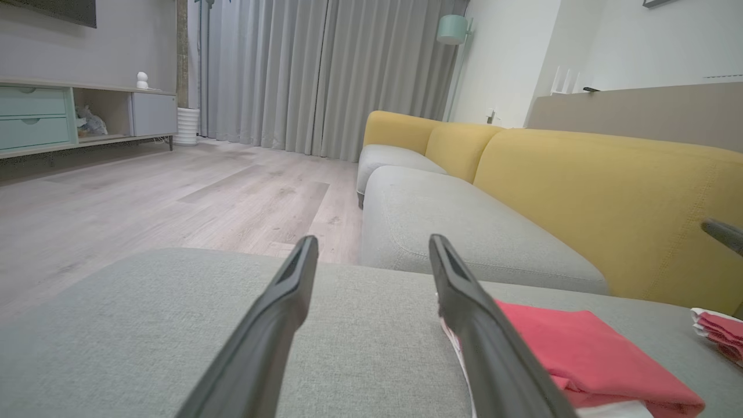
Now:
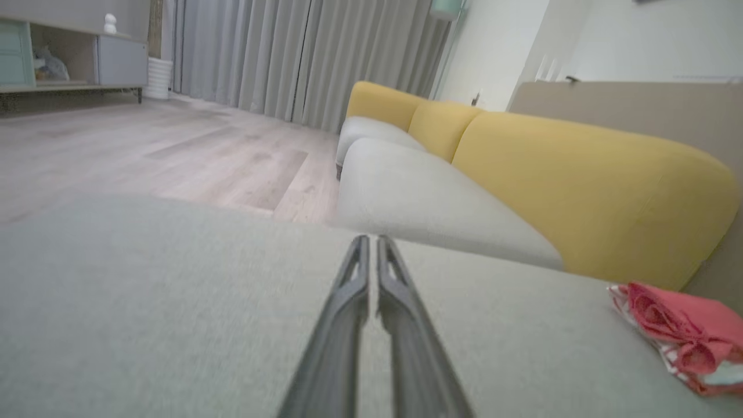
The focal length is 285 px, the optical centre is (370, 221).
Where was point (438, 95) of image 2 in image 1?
[452, 117]
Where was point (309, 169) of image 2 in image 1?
[331, 200]
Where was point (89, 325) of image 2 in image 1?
[146, 400]
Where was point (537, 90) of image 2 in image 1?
[555, 104]
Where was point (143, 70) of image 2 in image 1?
[173, 119]
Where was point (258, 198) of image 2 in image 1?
[285, 234]
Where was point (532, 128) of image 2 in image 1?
[555, 144]
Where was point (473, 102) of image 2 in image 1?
[489, 120]
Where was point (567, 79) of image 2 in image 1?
[585, 90]
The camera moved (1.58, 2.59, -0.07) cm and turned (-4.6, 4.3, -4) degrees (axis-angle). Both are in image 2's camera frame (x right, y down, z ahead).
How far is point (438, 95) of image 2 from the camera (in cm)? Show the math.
Match in image 1: (452, 117)
Lens distortion: small
Corrected for the turn = (452, 117) rotated by (4.6, -4.3, 4) degrees = (439, 98)
Shift in y = 98 - 95 = 3 px, too small to triangulate
Estimated depth: about 309.9 cm
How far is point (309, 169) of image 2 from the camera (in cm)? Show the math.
Match in image 1: (331, 200)
Lens distortion: small
Corrected for the turn = (331, 200) rotated by (4.6, -4.3, 4) degrees = (311, 173)
Shift in y = 173 - 169 = 4 px, too small to triangulate
Estimated depth: about 190.1 cm
